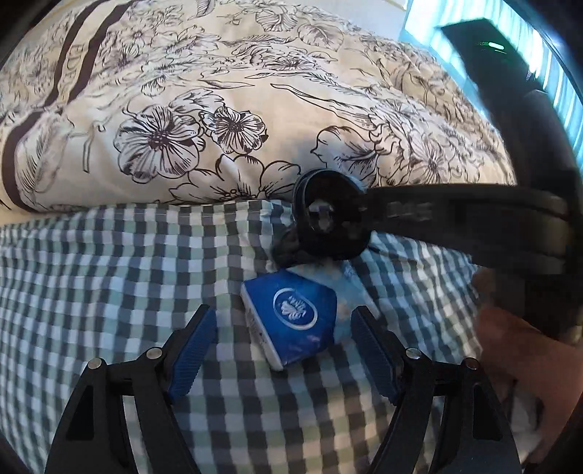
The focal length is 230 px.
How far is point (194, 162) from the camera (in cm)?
14.2
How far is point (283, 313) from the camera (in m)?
0.114
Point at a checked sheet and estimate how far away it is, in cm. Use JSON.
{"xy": [109, 274], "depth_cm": 12.2}
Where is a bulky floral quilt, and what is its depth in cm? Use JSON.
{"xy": [237, 109], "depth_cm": 15.1}
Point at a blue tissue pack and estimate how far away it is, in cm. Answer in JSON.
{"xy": [292, 321], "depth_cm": 11.2}
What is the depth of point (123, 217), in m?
0.142
